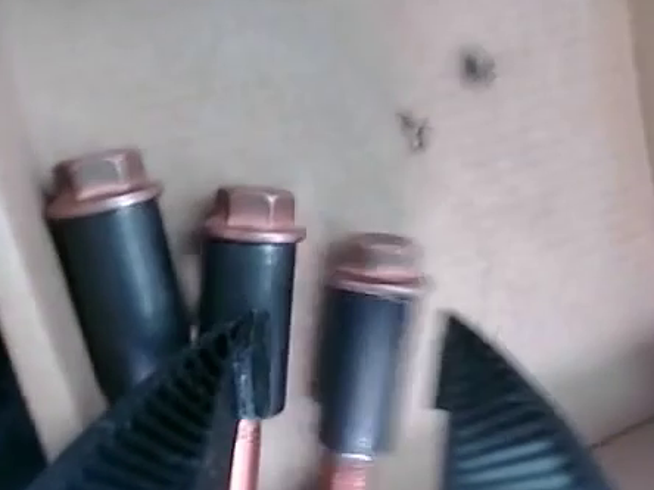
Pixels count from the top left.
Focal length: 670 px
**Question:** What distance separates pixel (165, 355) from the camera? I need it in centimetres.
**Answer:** 12.8 centimetres

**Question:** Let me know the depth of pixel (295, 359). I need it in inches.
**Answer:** 6.1 inches

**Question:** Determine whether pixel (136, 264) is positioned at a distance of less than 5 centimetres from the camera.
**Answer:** nope

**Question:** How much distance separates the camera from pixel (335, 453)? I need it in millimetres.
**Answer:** 154 millimetres

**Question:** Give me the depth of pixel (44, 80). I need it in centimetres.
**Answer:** 12.8 centimetres

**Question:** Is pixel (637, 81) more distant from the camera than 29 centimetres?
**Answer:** nope

